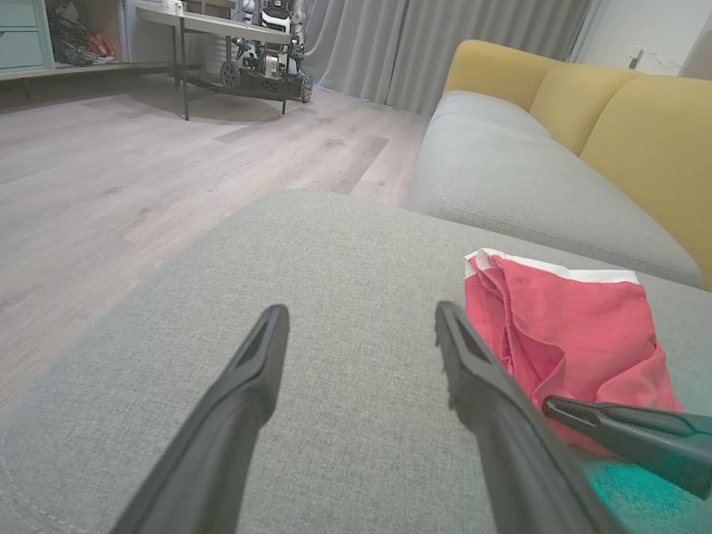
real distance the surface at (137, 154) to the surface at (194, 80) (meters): 1.21
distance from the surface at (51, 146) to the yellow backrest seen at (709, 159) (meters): 2.03
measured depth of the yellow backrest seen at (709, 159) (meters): 0.81
